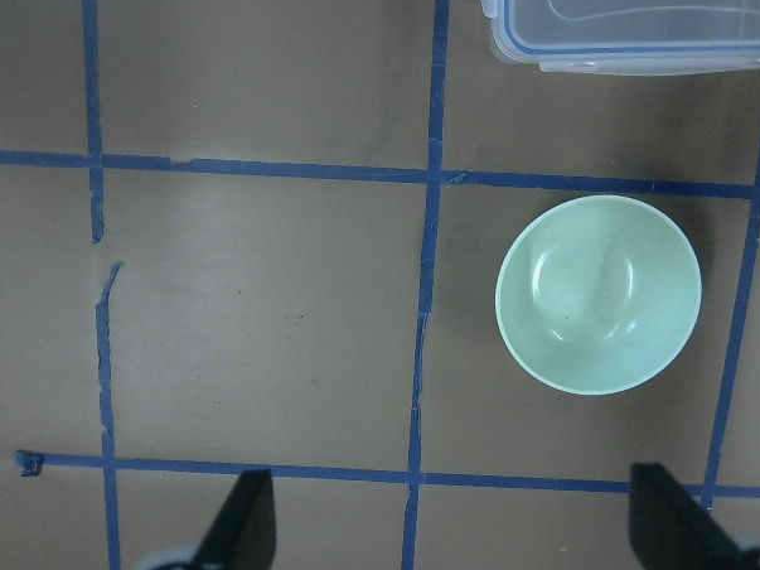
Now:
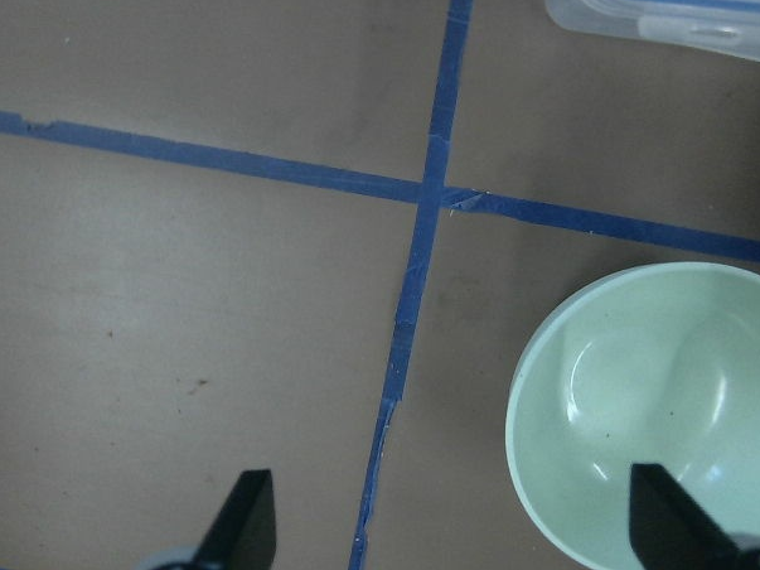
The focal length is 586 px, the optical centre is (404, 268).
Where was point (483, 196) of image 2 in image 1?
[467, 173]
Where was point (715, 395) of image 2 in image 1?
[631, 282]
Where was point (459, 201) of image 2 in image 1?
[452, 178]
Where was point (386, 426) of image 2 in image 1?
[423, 330]
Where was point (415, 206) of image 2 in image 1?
[425, 185]
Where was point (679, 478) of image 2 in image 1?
[612, 334]
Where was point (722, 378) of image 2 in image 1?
[631, 270]
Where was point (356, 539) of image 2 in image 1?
[412, 408]
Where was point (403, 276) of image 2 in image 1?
[423, 231]
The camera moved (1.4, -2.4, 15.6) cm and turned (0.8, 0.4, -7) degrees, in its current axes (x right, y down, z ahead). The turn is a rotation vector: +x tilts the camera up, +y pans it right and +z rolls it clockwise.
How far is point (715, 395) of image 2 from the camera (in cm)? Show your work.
Same point in image 1: (631, 282)
Lens distortion: small
Without the rotation = (631, 282) rotated by (-0.8, -0.4, 7) degrees = (623, 317)
Shift in x = 623 - 715 = -92 px
Pixels from centre = 623 - 404 = 219 px
Depth = (focal length * move right - pixels from centre * move ahead) / shift = (586 * 1.4 - 219 * 15.6) / (-92) = (820.4 - 3416.4) / (-92) = -2596 / (-92) = 28.2 cm
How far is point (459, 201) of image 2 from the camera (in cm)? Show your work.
Same point in image 1: (452, 178)
Lens distortion: small
Without the rotation = (452, 178) rotated by (-0.8, -0.4, 7) degrees = (458, 193)
Shift in y = 193 - 201 = -8 px, too small to triangulate
Estimated depth: about 27.1 cm
